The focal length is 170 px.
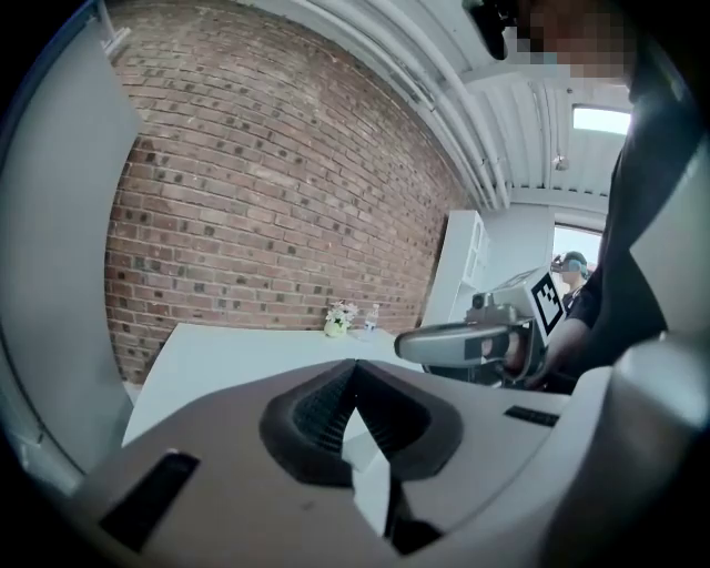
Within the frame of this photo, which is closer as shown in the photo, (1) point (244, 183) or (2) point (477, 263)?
(1) point (244, 183)

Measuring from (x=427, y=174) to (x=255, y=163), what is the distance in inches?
51.70

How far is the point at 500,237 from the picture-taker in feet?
6.690

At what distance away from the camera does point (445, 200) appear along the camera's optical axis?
1499 millimetres

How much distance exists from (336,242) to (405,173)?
2.521ft

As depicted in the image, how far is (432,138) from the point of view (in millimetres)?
1188

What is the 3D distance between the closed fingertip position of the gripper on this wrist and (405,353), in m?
0.052

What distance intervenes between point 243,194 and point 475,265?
195.6 centimetres

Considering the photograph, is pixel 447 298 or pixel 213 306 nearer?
pixel 213 306

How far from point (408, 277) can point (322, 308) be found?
31.03 inches

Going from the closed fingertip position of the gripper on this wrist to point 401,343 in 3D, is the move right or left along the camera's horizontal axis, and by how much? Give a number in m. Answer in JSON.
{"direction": "right", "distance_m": 0.034}

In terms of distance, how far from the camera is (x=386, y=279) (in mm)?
1197

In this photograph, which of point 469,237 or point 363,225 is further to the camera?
point 469,237

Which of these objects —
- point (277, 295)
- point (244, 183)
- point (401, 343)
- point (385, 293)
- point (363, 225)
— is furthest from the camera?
point (385, 293)

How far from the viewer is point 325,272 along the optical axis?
888 millimetres

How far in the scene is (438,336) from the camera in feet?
0.420

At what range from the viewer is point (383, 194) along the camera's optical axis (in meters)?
1.001

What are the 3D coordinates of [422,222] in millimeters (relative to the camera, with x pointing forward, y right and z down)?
(1316, 562, -494)

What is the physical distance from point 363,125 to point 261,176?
691 millimetres

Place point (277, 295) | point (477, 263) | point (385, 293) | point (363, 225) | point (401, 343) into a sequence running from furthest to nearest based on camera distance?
point (477, 263) > point (385, 293) > point (363, 225) > point (277, 295) > point (401, 343)

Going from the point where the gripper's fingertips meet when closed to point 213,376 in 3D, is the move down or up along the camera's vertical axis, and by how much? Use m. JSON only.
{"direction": "down", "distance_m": 0.230}

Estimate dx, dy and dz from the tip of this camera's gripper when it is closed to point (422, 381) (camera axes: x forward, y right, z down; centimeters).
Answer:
(-3.5, 2.6, -0.2)

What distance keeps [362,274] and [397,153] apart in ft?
2.943

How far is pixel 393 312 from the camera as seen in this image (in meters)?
1.341

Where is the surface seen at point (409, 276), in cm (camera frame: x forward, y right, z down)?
(137.0, 45.8, -3.4)

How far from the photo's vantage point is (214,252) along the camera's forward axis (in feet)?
1.819

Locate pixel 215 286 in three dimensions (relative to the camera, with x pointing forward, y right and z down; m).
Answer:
(0.582, -0.584, 0.025)
